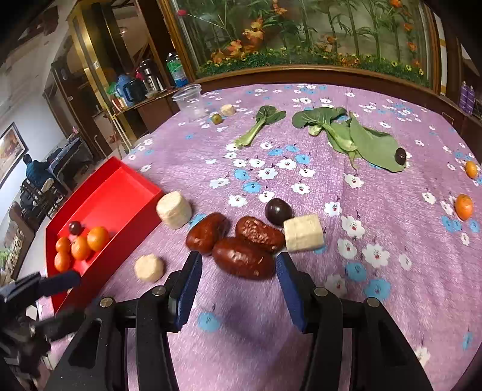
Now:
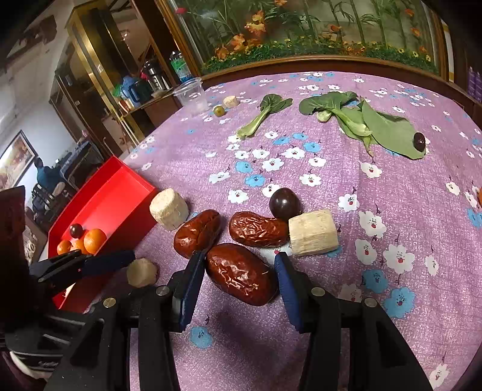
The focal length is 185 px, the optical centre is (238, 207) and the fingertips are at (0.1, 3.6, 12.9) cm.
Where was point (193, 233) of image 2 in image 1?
[206, 233]
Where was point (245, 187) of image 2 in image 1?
[244, 193]
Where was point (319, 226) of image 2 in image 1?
[309, 228]
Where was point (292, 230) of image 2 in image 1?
[286, 231]
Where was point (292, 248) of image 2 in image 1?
[287, 245]
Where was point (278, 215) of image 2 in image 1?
[273, 220]
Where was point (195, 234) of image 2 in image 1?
[207, 234]
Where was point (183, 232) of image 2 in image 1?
[196, 232]
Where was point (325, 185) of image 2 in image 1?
[313, 193]
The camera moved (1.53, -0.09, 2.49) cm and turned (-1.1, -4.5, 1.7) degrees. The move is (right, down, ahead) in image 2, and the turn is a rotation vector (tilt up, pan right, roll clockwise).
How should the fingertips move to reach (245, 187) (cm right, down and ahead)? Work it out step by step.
Match in image 1: (244, 193)
Lens distortion: small
Without the rotation = (244, 193) rotated by (1.1, 4.5, -1.7) degrees = (258, 189)
Disparity in x = 258 - 245 = 13 px
Pixels from centre = 258 - 238 = 20 px
Depth = (focal length × move right - pixels from centre × move ahead) / disparity = (185 × 1.53 - 20 × 2.49) / 13 = (283.05 - 49.8) / 13 = 233.25 / 13 = 17.9 cm
Right of the camera = (x - centre x) × depth / focal length = (245 - 238) × 17.9 / 185 = 0.7 cm
Down from the camera = (y - centre y) × depth / focal length = (187 - 207) × 17.9 / 185 = -1.9 cm
From the fingertips = (right, down, depth) - fingertips = (0.7, -1.9, 17.9) - (0.1, 3.6, 12.9) = (0.6, -5.5, 5.0) cm
Would the fingertips close on that exact spot? no
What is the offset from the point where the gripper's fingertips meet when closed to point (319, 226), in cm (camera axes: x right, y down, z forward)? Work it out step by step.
Match in image 1: (309, 228)
Lens distortion: small
Without the rotation = (309, 228) rotated by (1.1, 4.5, -1.7) degrees = (327, 223)
Disparity in x = 327 - 319 = 8 px, too small to triangulate
Depth by eye ≈ 10.8 cm
Right of the camera ≈ 5.1 cm
Down from the camera ≈ 1.2 cm
From the fingertips = (right, down, depth) - fingertips = (5.1, 1.2, 10.8) - (0.1, 3.6, 12.9) = (5.0, -2.4, -2.1) cm
Would the fingertips close on that exact spot? no
